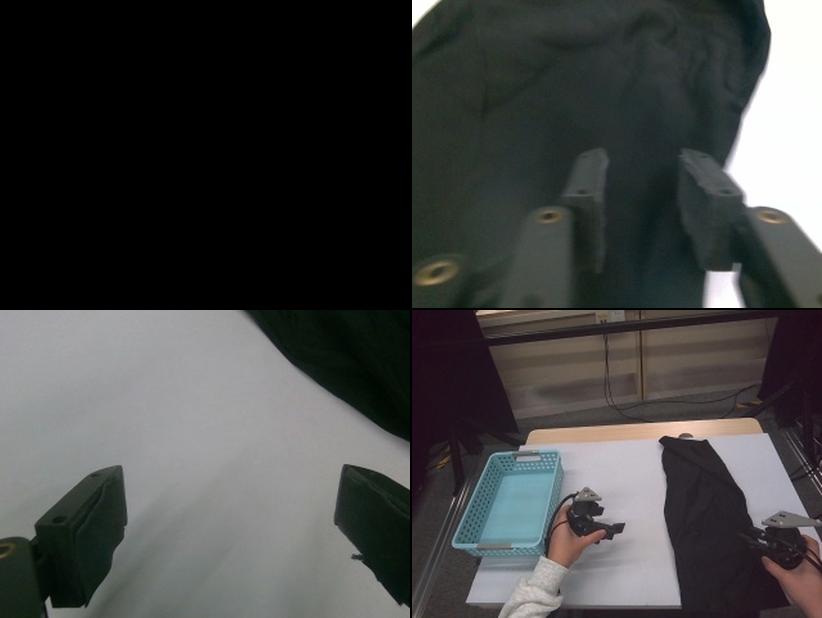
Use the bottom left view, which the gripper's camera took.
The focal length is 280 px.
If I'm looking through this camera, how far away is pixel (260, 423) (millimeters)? 168 millimeters
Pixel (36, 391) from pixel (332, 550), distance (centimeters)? 17.4 centimeters
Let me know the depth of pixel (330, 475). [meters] 0.160 meters
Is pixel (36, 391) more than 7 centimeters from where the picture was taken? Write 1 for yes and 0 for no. 1
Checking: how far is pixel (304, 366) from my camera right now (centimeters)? 20.1 centimeters
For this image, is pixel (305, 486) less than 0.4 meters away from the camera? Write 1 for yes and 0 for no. 1
